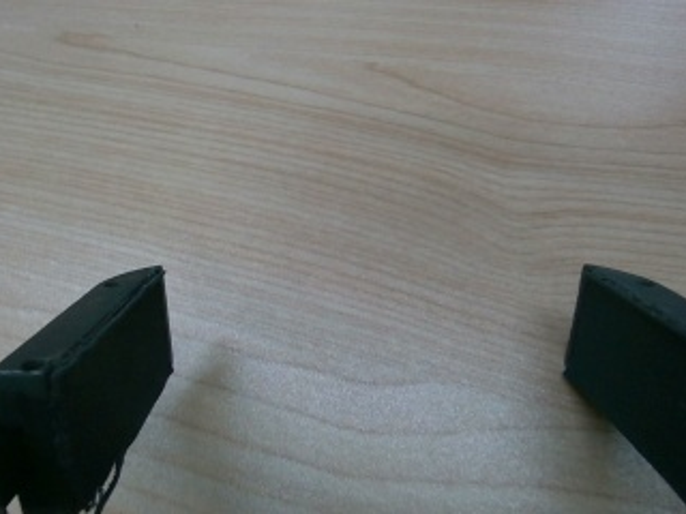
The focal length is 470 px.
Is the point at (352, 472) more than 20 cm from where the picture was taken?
No.
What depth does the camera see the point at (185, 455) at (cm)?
10 cm.
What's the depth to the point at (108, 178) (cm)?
13 cm.
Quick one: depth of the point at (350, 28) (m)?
0.16 m.
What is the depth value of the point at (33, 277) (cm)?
12 cm.
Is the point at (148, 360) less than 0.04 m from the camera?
No.
